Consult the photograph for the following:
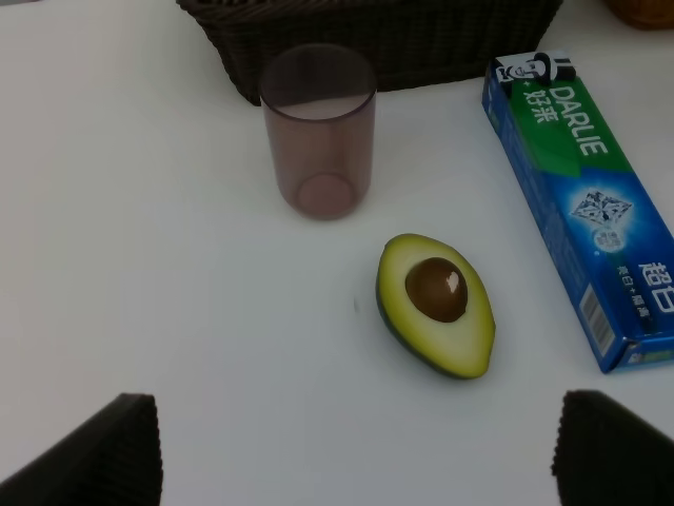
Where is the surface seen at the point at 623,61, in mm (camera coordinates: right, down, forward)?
(231, -151, 519)

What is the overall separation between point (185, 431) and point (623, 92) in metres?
0.404

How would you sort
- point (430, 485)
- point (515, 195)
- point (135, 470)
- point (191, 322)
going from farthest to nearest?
point (515, 195), point (191, 322), point (430, 485), point (135, 470)

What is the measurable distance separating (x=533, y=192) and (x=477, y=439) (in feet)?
0.538

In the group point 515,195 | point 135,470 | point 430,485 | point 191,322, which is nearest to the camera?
point 135,470

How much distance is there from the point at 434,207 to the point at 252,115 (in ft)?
0.516

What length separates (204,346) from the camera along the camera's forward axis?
37.3 centimetres

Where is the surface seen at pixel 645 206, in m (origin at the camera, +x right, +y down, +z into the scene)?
(0.183, -0.026, 0.383)

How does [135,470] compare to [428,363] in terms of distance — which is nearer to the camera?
[135,470]

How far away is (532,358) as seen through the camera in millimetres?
372

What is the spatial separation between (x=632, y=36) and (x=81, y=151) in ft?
1.468

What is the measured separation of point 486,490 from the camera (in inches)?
13.11

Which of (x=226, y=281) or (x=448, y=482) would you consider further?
(x=226, y=281)

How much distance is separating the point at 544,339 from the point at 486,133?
0.558 ft

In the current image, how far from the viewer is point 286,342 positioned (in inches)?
14.77

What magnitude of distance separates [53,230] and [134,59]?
0.176m

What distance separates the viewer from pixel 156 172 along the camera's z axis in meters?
0.449

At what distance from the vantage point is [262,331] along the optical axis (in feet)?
1.243

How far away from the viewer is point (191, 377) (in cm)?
36.2

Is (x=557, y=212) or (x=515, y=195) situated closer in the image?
(x=557, y=212)

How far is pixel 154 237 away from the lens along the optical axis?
41.6 centimetres

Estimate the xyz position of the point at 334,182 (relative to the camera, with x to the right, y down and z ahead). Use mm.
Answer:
(-1, -41, 397)

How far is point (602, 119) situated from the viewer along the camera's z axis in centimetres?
42.8
